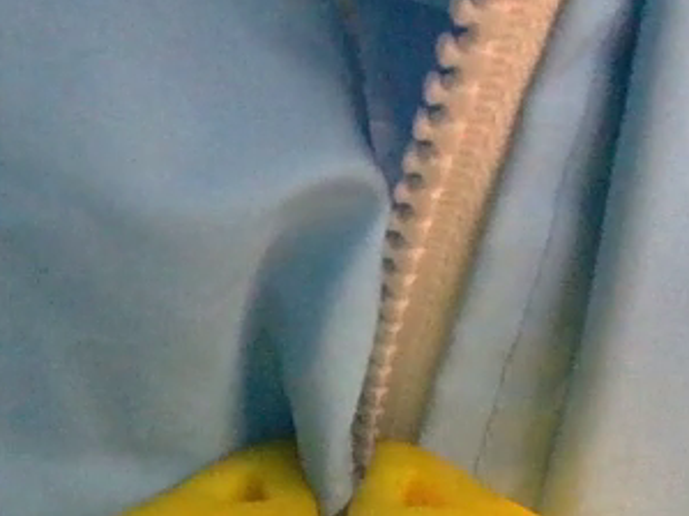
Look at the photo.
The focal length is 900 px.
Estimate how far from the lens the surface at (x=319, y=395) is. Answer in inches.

3.3 inches

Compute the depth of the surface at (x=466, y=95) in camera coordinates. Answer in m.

0.077 meters

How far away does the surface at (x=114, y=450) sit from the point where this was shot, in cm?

9.3 centimeters

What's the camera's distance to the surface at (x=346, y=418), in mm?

84 millimeters

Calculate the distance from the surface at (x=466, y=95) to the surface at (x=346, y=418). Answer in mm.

31 millimeters

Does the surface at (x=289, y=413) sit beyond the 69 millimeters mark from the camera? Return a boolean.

true

